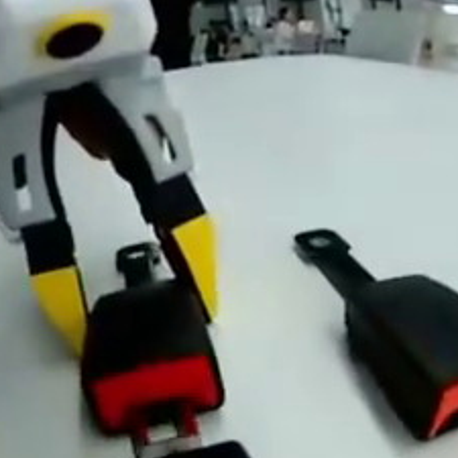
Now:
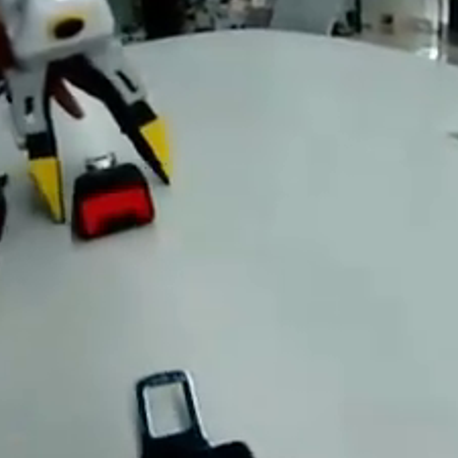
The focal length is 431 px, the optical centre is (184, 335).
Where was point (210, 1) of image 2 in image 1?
[253, 25]
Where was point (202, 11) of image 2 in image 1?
[247, 35]
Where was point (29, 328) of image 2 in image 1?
out of view
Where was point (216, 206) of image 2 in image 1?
out of view
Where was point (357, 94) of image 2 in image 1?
out of view
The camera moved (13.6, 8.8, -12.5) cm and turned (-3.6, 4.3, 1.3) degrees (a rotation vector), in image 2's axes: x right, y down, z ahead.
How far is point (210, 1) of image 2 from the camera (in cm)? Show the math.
In image 1: (253, 25)
Lens distortion: too large to triangulate
Depth ≈ 452.4 cm
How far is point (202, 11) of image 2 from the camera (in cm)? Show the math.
In image 1: (247, 35)
Lens distortion: too large to triangulate
Depth ≈ 460.1 cm
